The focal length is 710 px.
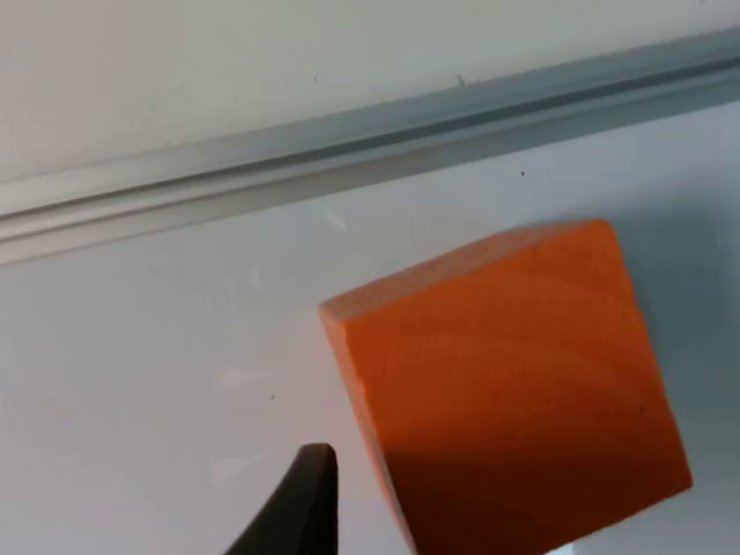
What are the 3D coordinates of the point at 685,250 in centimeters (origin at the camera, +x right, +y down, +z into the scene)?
(8.0, -1.0, 18.5)

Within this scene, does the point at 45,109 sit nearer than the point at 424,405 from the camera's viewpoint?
No

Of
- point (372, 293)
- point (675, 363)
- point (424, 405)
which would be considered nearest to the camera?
point (424, 405)

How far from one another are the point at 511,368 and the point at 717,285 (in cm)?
9.3

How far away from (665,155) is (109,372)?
147 millimetres

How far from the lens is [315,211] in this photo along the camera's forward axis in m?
0.17

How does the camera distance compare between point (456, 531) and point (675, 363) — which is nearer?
point (456, 531)

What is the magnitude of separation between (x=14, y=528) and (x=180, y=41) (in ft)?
0.39

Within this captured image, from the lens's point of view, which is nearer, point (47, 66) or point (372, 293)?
point (372, 293)

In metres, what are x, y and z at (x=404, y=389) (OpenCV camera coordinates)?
(0.005, 0.017, 0.120)

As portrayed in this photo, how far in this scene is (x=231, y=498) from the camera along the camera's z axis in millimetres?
171

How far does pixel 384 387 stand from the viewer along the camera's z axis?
4.70 inches

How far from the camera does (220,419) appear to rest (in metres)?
0.17

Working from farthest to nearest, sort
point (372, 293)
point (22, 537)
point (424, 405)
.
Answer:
point (22, 537) → point (372, 293) → point (424, 405)

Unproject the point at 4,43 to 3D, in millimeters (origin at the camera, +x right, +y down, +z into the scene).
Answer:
(-85, -57, 163)

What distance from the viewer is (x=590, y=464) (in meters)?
0.12

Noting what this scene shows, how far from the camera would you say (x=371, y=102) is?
0.17 m

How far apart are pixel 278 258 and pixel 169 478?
2.28 inches

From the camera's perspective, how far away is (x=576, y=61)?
180 mm

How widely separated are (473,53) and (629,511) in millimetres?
113

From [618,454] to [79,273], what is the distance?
121 mm

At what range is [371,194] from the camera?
173mm

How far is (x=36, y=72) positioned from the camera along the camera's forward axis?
0.17 m
